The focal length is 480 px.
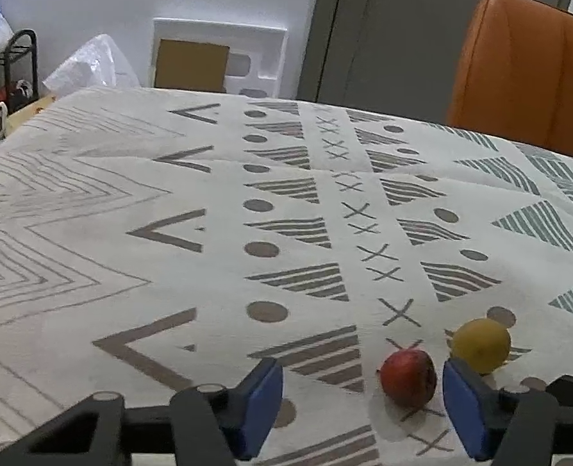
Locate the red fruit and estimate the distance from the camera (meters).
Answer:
(409, 386), 0.178 meters

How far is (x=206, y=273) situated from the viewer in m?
0.232

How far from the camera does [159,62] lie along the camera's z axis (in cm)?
151.3

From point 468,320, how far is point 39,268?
0.221 m

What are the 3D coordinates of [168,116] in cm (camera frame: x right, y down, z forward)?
(-10.1, -9.6, 38.4)

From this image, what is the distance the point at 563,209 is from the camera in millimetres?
347

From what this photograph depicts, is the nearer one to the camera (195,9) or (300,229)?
(300,229)

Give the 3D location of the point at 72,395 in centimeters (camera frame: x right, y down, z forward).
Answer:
(-8.6, 6.1, 16.6)

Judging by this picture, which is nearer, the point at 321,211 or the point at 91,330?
the point at 91,330

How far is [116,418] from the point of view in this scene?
0.281 ft

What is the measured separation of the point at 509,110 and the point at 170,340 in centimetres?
63.1

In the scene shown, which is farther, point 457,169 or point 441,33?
point 441,33

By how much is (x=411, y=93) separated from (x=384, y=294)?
1547 mm

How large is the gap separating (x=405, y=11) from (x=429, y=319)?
1.507 m

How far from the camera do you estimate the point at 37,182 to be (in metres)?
0.285

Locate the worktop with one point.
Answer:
[50,224]

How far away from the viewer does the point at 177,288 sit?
22.1cm

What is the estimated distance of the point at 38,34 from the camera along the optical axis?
148.2 centimetres

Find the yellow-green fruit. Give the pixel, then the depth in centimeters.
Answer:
(481, 344), 19.5 centimeters

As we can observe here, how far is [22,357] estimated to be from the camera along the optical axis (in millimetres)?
175
